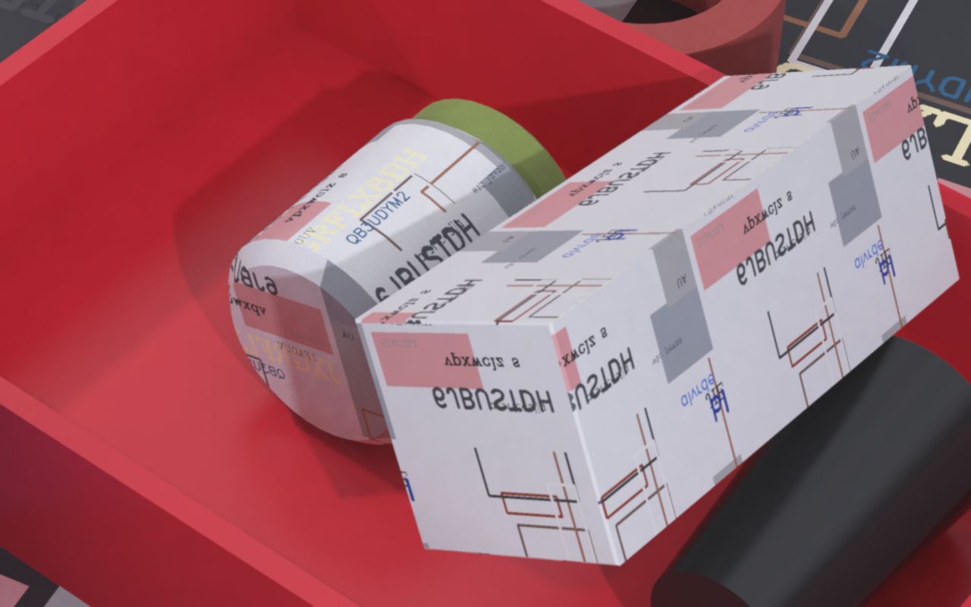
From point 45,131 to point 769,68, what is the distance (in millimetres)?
268

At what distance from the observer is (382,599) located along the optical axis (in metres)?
0.87

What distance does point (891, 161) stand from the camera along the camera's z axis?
2.817 feet

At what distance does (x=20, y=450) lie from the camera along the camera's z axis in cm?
83.3

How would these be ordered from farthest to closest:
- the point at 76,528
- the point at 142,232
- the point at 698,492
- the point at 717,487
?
the point at 142,232 > the point at 717,487 > the point at 76,528 > the point at 698,492

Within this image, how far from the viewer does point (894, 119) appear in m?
0.86

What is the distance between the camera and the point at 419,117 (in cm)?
92.3

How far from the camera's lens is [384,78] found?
103.8 cm

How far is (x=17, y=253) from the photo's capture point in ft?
3.18

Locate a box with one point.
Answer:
[659,314]

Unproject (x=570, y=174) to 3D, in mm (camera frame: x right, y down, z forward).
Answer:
(31, -47, 1004)

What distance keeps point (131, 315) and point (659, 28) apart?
21.5cm

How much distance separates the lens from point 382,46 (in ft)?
3.38

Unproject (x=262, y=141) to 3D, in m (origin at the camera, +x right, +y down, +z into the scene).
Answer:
(-0.081, -0.059, 1.012)

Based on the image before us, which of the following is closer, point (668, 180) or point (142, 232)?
point (668, 180)

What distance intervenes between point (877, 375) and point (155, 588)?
22.9 centimetres

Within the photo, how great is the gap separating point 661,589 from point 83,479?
0.572 feet

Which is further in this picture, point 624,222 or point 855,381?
point 855,381
